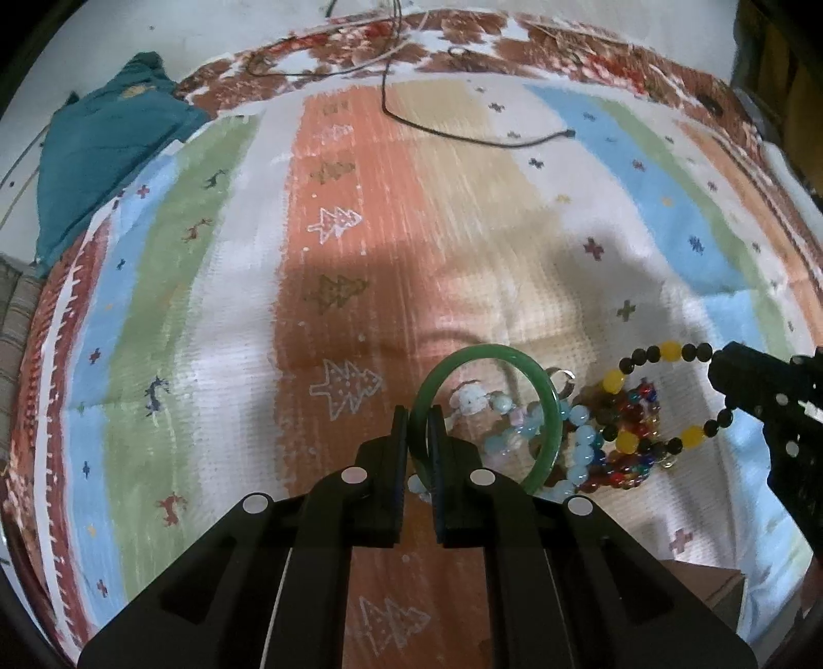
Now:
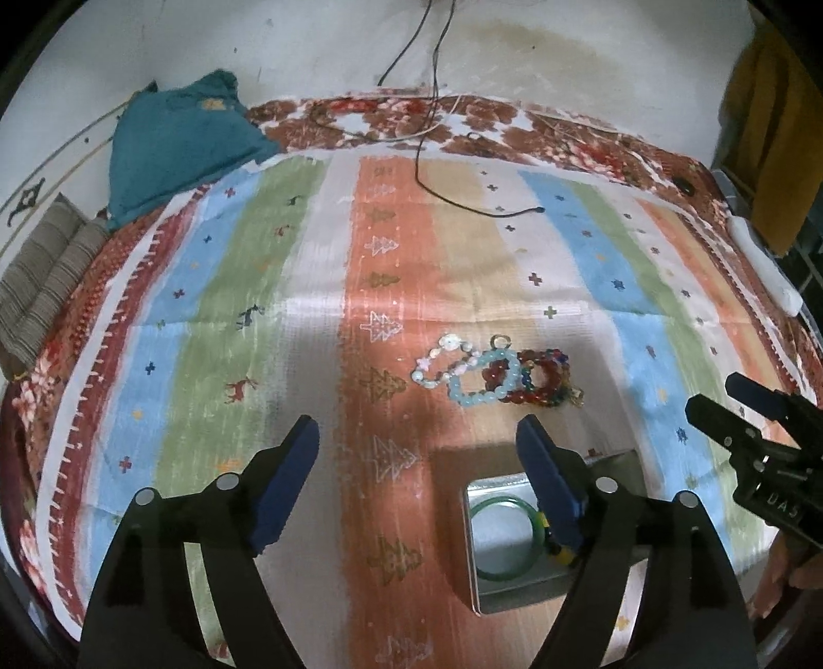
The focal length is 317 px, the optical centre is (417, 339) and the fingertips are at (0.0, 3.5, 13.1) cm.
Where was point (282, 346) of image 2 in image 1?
[202, 442]
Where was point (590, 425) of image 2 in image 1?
[682, 497]
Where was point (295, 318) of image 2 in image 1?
[211, 393]
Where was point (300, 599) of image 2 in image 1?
out of view
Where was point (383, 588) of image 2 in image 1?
out of view
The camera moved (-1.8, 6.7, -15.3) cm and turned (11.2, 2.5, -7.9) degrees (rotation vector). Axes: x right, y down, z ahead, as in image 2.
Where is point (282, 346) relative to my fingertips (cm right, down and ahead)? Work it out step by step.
In image 1: (202, 442)
Lens distortion: too large to triangulate
Depth: about 28.8 cm
Right of the camera: about -13.1 cm
Down from the camera: about 0.6 cm
Offset = (right, down, depth) - fingertips = (-13.1, 0.6, 28.8) - (0.0, 3.5, 13.1) = (-13.1, -2.9, 15.7) cm
If I closed now, would that point be between the fingertips? no
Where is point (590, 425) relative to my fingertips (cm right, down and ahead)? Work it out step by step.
In image 1: (682, 497)
Lens distortion: too large to triangulate
Depth: about 26.8 cm
Right of the camera: about 17.0 cm
Down from the camera: about 8.4 cm
Offset = (right, down, depth) - fingertips = (17.0, 8.4, 26.8) - (0.0, 3.5, 13.1) = (17.0, 4.9, 13.7) cm
If I closed now, would that point be between the fingertips? no
